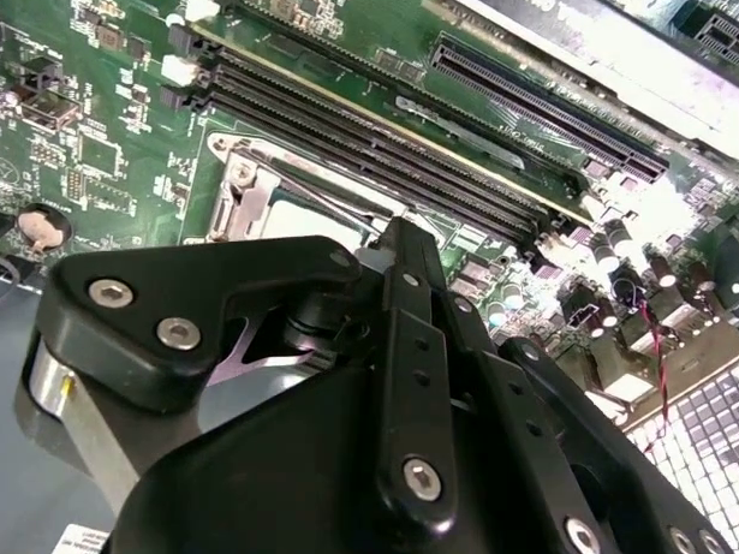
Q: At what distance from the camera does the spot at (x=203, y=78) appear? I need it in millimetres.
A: 157 millimetres.
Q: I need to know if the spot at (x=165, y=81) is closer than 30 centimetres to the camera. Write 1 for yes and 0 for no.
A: 1
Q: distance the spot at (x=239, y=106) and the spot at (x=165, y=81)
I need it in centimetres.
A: 3.0 centimetres.
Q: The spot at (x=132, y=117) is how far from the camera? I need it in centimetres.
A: 18.3 centimetres.
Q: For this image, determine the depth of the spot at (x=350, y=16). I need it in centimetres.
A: 15.2 centimetres.
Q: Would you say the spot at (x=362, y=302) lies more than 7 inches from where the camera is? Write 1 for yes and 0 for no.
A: 0
